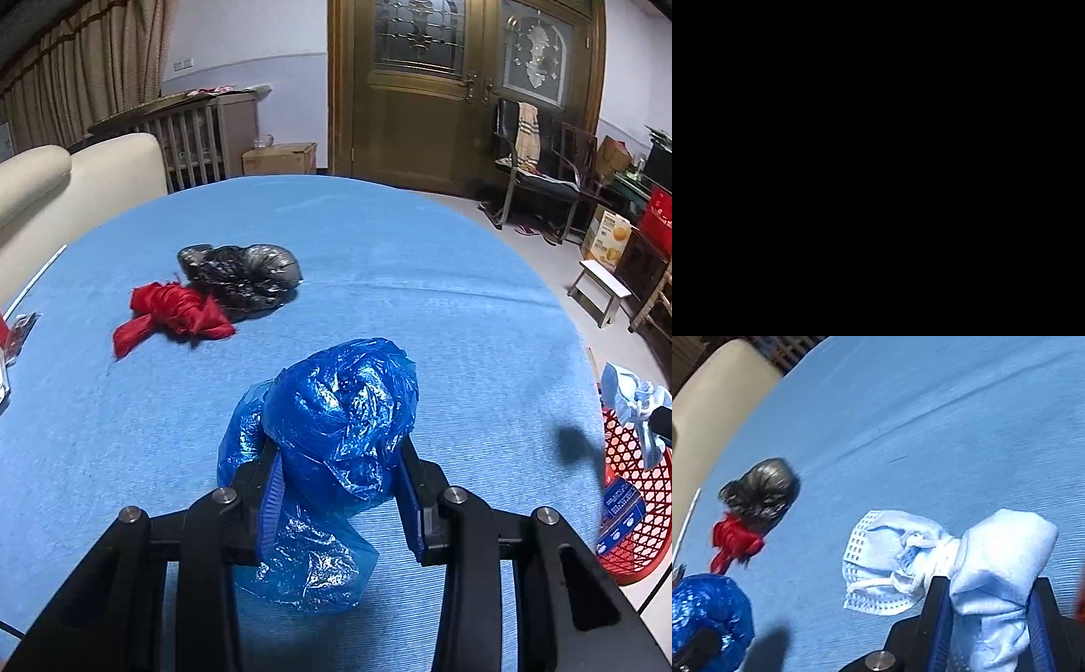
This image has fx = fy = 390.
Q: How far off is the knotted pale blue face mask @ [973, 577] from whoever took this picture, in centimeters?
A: Approximately 10 cm.
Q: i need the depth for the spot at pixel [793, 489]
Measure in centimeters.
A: Roughly 42 cm.
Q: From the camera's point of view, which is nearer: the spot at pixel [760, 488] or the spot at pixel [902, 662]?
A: The spot at pixel [902, 662] is nearer.
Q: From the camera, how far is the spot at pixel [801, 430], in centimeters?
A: Depth: 53 cm.
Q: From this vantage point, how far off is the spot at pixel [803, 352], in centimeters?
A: 236 cm.
